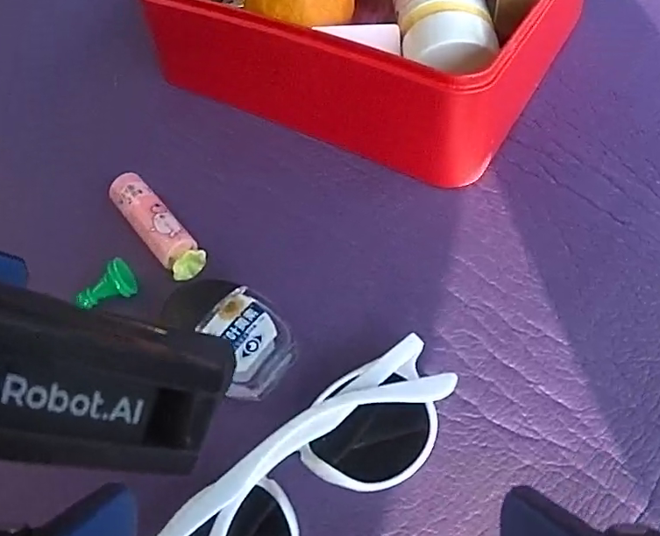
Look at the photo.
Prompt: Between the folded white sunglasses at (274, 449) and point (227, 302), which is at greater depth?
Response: Point (227, 302).

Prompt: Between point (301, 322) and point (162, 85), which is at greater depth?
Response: Point (162, 85).

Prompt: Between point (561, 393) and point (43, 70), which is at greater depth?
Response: Point (43, 70).

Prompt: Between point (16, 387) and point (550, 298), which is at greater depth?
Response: Point (550, 298).

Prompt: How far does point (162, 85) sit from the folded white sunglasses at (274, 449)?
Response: 22.1 centimeters.

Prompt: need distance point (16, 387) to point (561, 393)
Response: 20.2 centimeters.

